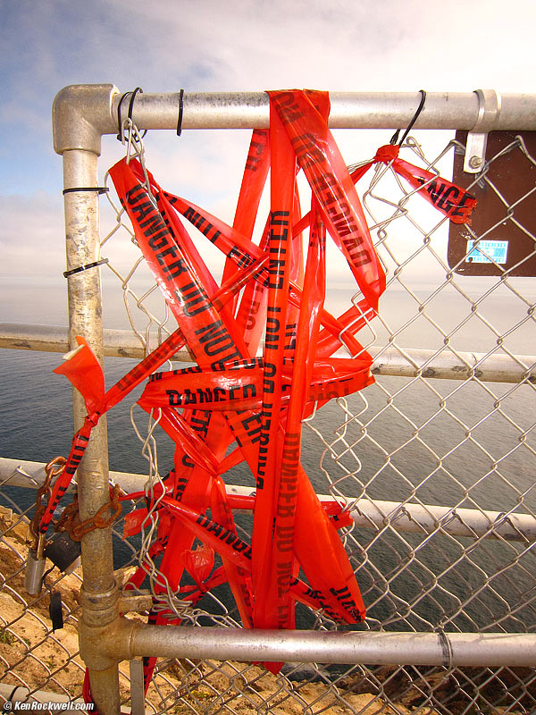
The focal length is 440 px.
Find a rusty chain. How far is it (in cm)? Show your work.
Position in the image: (43, 492)
Opposite edges: (34, 548), (57, 457)
Apparent size = sqrt((57 - 34)^2 + (548 - 457)^2) = 94 px
True size: about 13.5 cm
Depth = focal length * true size / apparent size = 440 * 13.5 / 94 = 63.2 cm
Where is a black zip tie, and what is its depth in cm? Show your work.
Position in the image: (411, 122)
Opposite edges: (395, 143), (425, 92)
Apparent size = sqrt((425 - 395)^2 + (143 - 92)^2) = 59 px
True size: about 7.6 cm
Depth = focal length * true size / apparent size = 440 * 7.6 / 59 = 56.7 cm
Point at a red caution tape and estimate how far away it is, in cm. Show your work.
Position in the image: (247, 381)
Opposite edges: (149, 676), (292, 90)
Apparent size = sqrt((292 - 149)^2 + (676 - 90)^2) = 603 px
True size: about 77.8 cm
Depth = focal length * true size / apparent size = 440 * 77.8 / 603 = 56.8 cm
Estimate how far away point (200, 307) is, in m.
0.56
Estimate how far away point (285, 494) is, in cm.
55.8
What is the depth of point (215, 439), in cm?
66.3
